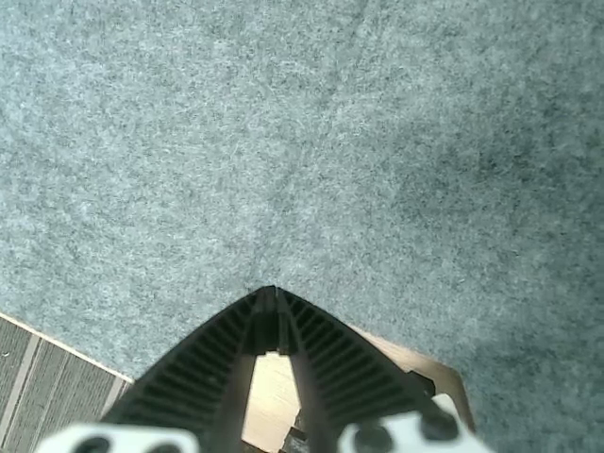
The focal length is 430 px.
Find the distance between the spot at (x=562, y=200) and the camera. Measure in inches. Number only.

8.3

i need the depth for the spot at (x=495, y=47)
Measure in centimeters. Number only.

20.2

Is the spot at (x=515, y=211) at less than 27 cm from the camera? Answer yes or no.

yes

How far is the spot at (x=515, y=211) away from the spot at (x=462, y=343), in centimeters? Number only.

7.4

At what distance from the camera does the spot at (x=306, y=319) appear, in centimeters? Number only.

11.5

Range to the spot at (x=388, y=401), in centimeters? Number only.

8.3

